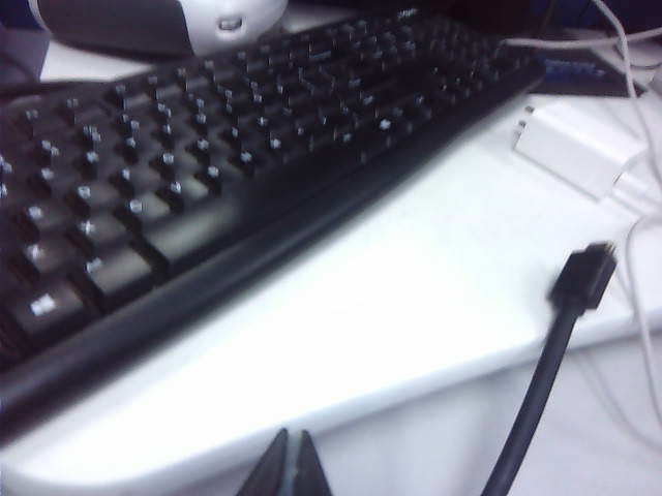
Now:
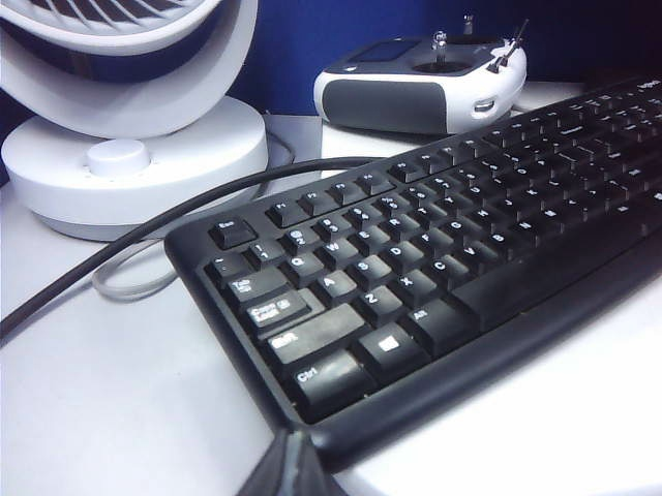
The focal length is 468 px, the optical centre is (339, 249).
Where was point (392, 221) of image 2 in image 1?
[89, 155]
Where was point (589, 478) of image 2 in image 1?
[270, 411]
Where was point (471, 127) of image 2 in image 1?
[217, 48]
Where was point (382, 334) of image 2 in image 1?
[38, 294]
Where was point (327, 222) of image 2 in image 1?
[1, 159]
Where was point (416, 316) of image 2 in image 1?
[88, 268]
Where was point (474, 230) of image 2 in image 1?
[188, 164]
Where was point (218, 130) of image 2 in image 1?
out of view
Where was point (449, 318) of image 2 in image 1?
[129, 267]
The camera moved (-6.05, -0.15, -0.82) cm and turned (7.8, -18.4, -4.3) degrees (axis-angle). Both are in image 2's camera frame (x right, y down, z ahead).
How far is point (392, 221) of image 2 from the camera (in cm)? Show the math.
In image 1: (89, 155)
Lens distortion: small
Corrected for the turn = (89, 155) rotated by (-7.8, 18.4, 4.3) degrees = (266, 216)
Disparity in x = 266 - 392 = -126 px
Pixels from centre = 266 - 339 = -73 px
Depth = (focal length · move right - pixels from centre · move ahead) / disparity = (468 · (-6.05) - (-73) · (-0.82)) / (-126) = (-2831.4 - 59.86) / (-126) = -2891.26 / (-126) = 22.9 cm
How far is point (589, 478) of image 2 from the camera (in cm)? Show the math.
In image 1: (270, 411)
Lens distortion: small
Corrected for the turn = (270, 411) rotated by (-7.8, 18.4, 4.3) degrees = (407, 487)
Disparity in x = 407 - 589 = -182 px
Pixels from centre = 407 - 339 = 68 px
Depth = (focal length · move right - pixels from centre · move ahead) / disparity = (468 · (-6.05) - 68 · (-0.82)) / (-182) = (-2831.4 - (-55.76)) / (-182) = -2775.64 / (-182) = 15.3 cm
